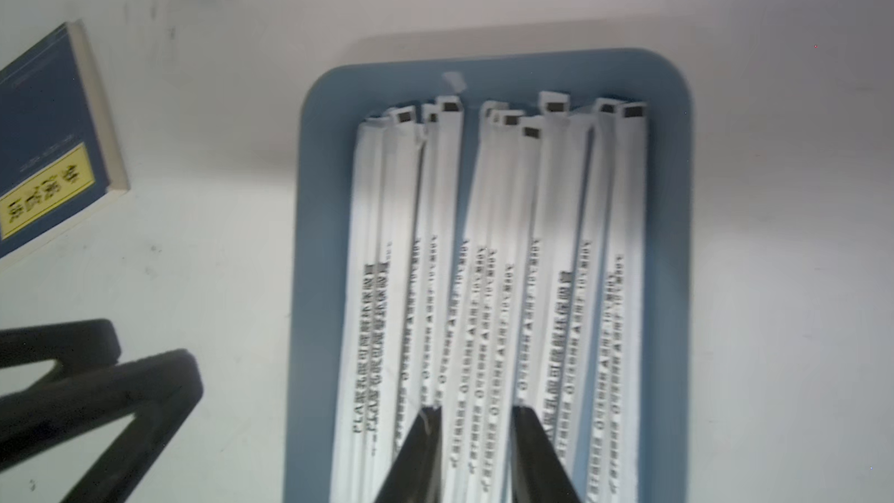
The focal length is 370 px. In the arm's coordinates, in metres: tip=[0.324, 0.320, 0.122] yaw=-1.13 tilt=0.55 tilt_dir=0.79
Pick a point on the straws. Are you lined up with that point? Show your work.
Straws: at (496, 287)
Going straight down, the gripper lands at: (506, 328)
Error right in the image ≈ -0.005 m
Error up in the image ≈ 0.019 m
Image right, in the arm's axes = (cos(yaw), sin(yaw)) = (cos(-1.13), sin(-1.13)) = (0.427, -0.904)
Image up, in the arm's axes = (-sin(yaw), cos(yaw)) = (0.904, 0.427)
Move = error right * image right + error up * image up = -0.005 * (0.427, -0.904) + 0.019 * (0.904, 0.427) = (0.015, 0.013) m
Goal = tip + move = (0.324, 0.320) + (0.015, 0.013) = (0.339, 0.333) m
Length of the move = sqrt(0.015^2 + 0.013^2) = 0.01985 m
Lined up (within 0.02 m)? 0.01985 < 0.02, so yes
